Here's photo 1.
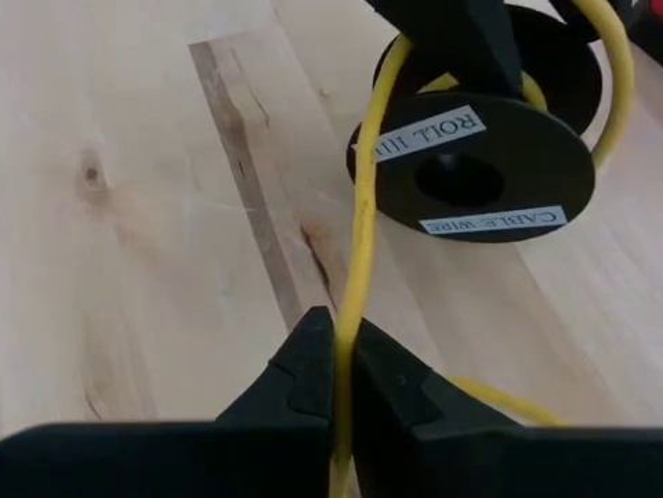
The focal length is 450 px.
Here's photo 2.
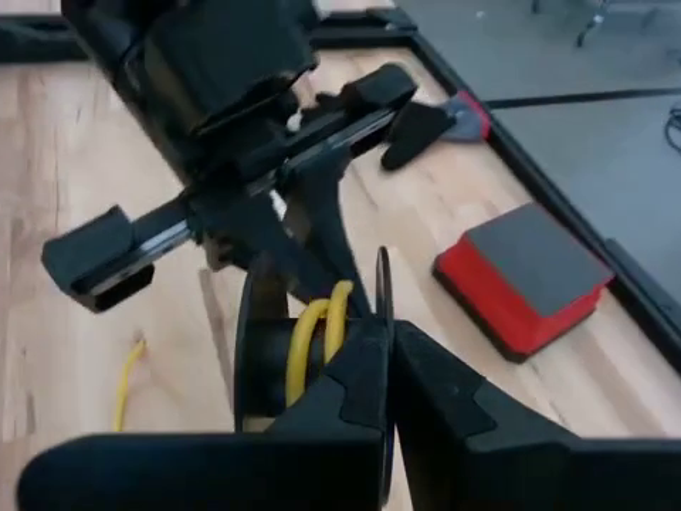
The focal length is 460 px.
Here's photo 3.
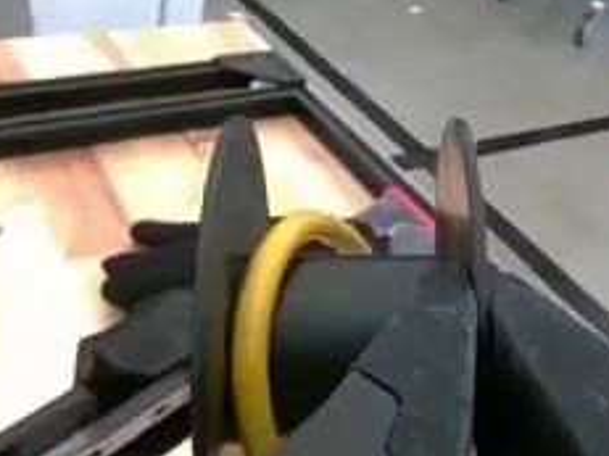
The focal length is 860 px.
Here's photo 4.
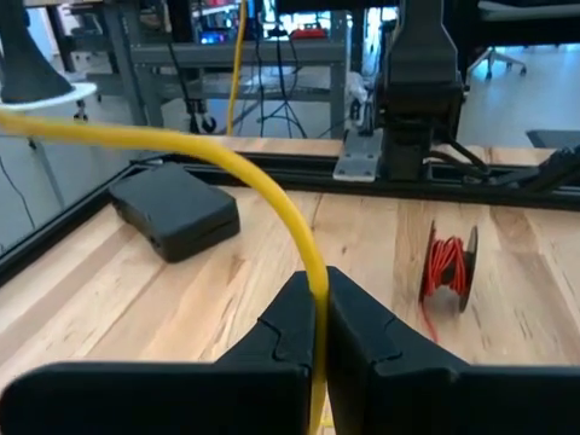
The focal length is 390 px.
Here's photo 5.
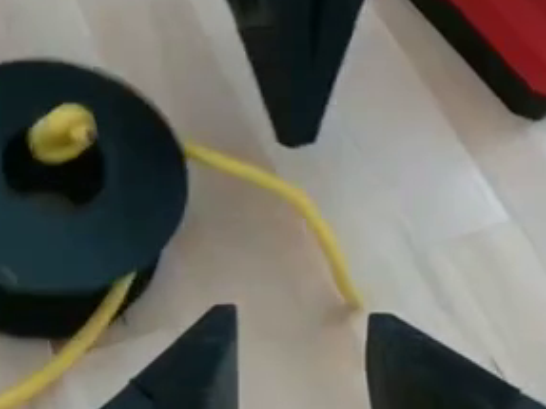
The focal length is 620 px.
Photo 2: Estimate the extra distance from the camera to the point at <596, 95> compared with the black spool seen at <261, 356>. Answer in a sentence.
The point at <596, 95> is more remote from the camera than the black spool seen at <261, 356> by 215.7 cm.
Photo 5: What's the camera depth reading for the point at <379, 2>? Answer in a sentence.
The depth of the point at <379, 2> is 28.9 cm.
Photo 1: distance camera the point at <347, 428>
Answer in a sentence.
In camera coordinates, the point at <347, 428> has a depth of 8.8 cm.
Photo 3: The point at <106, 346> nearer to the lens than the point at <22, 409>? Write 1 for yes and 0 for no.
1
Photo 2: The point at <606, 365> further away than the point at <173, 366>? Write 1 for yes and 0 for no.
1
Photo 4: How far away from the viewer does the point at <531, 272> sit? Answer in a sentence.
The range from the camera to the point at <531, 272> is 34.8 cm.
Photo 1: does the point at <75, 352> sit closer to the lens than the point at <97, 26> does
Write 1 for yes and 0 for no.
1
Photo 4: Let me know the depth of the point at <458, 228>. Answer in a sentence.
The point at <458, 228> lies at roughly 41.0 cm from the camera.
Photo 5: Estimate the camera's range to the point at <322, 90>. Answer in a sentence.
The distance from the camera to the point at <322, 90> is 17.8 cm.
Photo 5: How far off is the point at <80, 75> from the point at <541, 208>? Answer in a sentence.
The direct distance between the point at <541, 208> and the point at <80, 75> works out to 18.6 cm.
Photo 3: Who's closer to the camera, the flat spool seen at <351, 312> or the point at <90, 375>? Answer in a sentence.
Of the flat spool seen at <351, 312> and the point at <90, 375>, the camera is closer to the flat spool seen at <351, 312>.
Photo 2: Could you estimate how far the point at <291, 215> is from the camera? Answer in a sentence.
The camera's distance to the point at <291, 215> comes out to 22.1 cm.
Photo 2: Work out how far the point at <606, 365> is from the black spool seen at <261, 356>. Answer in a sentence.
The point at <606, 365> and the black spool seen at <261, 356> sit about 37.1 cm from each other.
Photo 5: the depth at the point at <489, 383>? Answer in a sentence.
The distance from the camera to the point at <489, 383> is 7.8 cm.
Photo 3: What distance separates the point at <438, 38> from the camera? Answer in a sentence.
The point at <438, 38> sits 279.1 cm from the camera.
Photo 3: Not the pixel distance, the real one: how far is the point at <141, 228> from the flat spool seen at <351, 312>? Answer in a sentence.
A straight line from the point at <141, 228> to the flat spool seen at <351, 312> would be 45.5 cm long.
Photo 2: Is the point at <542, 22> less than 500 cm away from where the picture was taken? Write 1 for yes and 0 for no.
1
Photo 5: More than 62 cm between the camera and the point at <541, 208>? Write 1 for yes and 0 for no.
0
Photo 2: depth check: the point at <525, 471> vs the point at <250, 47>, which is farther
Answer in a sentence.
Of the point at <525, 471> and the point at <250, 47>, the one sitting further away is the point at <250, 47>.
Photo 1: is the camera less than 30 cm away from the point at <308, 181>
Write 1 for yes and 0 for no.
1
